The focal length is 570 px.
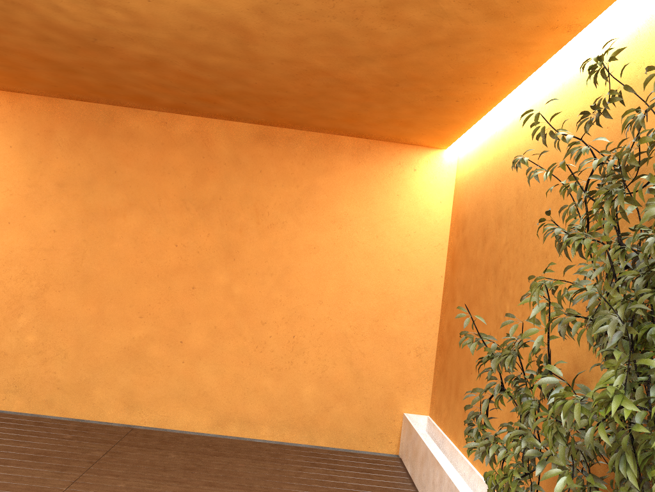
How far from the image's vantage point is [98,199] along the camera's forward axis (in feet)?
17.9

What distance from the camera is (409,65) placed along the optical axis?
3.60 m

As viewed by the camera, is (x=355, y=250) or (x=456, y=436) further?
(x=355, y=250)

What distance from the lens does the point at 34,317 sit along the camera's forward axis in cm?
537

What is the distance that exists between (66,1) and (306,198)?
277 centimetres

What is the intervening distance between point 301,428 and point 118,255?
2.41 metres

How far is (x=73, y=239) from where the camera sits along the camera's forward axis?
5.42 m

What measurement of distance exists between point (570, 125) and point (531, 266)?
0.86 m

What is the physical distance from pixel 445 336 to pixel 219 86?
116 inches

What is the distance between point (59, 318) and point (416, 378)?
3462mm

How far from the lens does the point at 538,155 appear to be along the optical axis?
357 cm

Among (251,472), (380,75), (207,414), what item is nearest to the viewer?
(380,75)

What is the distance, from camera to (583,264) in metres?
2.51

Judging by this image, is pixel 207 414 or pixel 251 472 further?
pixel 207 414

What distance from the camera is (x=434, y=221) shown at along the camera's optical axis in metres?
5.57

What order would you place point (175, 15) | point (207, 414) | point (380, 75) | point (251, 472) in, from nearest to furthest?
point (175, 15), point (380, 75), point (251, 472), point (207, 414)

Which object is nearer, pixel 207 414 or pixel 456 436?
pixel 456 436

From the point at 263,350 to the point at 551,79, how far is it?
3441 mm

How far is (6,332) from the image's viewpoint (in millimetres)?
5350

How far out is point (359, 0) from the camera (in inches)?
112

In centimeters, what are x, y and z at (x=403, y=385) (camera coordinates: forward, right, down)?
(548, 73, 134)

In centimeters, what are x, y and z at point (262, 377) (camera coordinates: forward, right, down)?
(543, -62, 126)

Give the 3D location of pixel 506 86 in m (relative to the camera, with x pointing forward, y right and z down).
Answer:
(3.75, 1.18, -1.05)
